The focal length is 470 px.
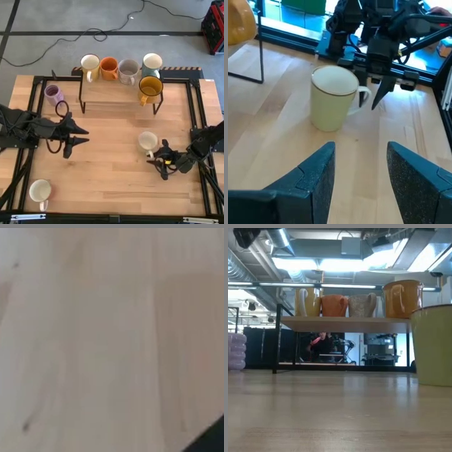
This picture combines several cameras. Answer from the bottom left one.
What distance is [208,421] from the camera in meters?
0.197

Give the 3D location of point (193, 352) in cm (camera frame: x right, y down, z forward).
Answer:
(4.0, 0.6, 23.0)

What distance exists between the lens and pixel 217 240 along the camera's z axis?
0.293 meters

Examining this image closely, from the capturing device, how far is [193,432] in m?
0.196

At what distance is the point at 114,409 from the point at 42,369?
0.185 feet

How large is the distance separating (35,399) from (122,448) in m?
0.062

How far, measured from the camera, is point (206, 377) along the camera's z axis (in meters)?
0.215

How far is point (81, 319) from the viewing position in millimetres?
284

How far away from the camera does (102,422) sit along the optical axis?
0.221 meters

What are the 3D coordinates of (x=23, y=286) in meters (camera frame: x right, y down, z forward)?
(-0.054, -0.035, 0.333)

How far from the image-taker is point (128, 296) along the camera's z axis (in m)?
0.283

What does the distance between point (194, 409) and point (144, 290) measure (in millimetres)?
99

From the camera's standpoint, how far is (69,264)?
0.333 meters

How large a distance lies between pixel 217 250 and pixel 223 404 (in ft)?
0.396

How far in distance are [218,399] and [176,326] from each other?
5.8 centimetres

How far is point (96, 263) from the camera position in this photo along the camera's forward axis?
322 millimetres

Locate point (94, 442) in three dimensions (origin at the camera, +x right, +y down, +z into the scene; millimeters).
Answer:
(-7, 45, 214)
